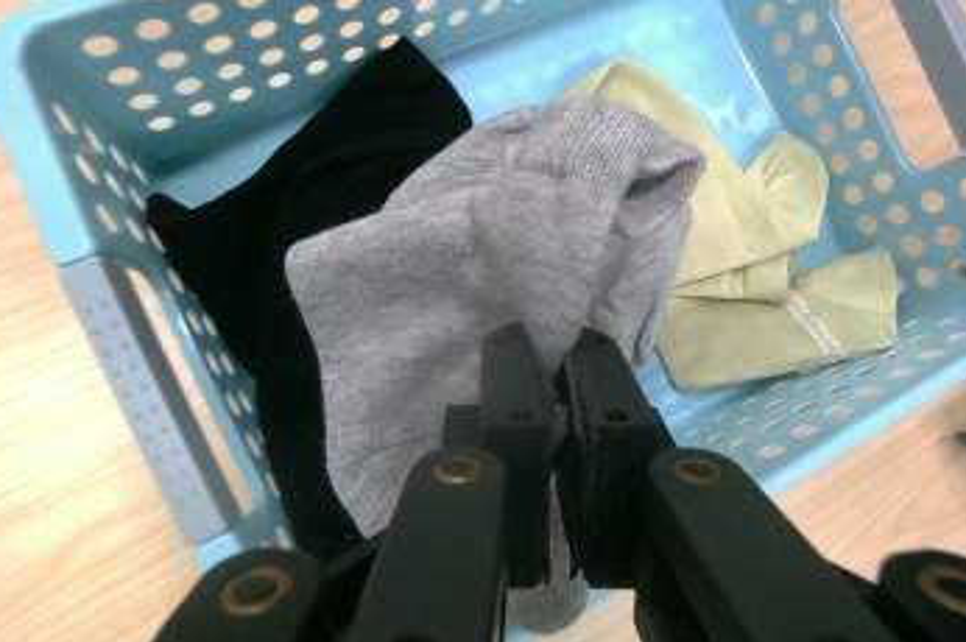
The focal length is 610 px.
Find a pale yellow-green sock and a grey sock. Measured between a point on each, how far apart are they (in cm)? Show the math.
Pale yellow-green sock: pixel (730, 341), depth ~ 26.1 cm
Grey sock: pixel (529, 233), depth ~ 10.2 cm
Offset across the image ~ 10.0 cm
Depth offset = 26.1 - 10.2 = 15.9 cm
Straight-line distance = sqrt(offset across the image**2 + depth offset**2) = sqrt(10.0**2 + 15.9**2) = 18.8 cm
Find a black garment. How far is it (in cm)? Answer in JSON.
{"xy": [392, 118], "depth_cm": 23.7}
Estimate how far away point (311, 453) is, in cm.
22.1
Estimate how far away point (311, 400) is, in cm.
22.5
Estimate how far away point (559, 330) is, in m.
0.106
